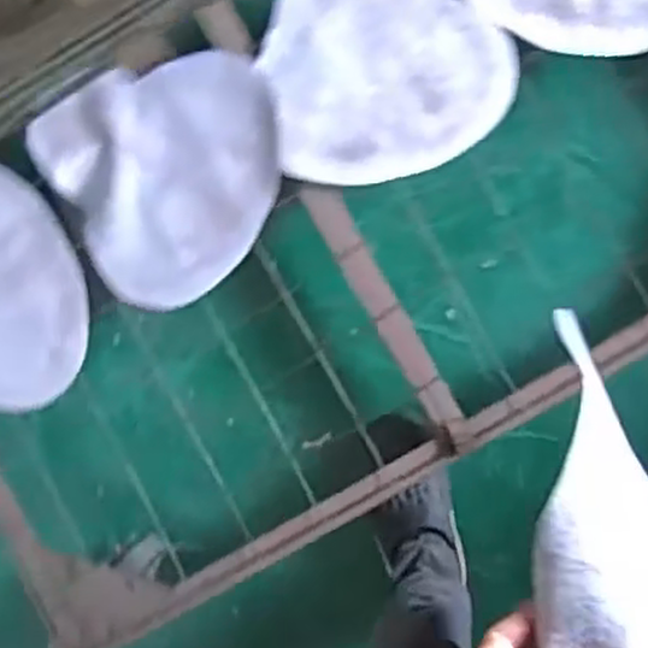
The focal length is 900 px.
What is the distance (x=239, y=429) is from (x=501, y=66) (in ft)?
2.032

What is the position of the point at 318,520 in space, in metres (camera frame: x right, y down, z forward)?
(-0.005, 0.254, 1.166)

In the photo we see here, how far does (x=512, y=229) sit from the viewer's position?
1.229 m

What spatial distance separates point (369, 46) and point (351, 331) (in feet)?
1.322

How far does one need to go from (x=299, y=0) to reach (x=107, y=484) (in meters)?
0.717

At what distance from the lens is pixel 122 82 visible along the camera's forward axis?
1196 millimetres

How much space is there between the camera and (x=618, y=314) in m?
1.109

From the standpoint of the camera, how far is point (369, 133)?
116.7 cm

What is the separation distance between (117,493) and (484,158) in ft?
2.292

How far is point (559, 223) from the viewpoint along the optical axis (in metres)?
1.231

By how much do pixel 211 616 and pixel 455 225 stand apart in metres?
0.659

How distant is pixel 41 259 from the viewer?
4.134ft

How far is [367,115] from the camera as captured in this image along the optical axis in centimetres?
116.6

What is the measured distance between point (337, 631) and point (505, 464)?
0.333 meters

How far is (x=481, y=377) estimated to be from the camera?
4.152ft

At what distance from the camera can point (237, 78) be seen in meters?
1.180

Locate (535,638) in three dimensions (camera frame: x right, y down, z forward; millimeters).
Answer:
(128, 190, 533)

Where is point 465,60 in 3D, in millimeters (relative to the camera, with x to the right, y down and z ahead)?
(183, -338, 1147)
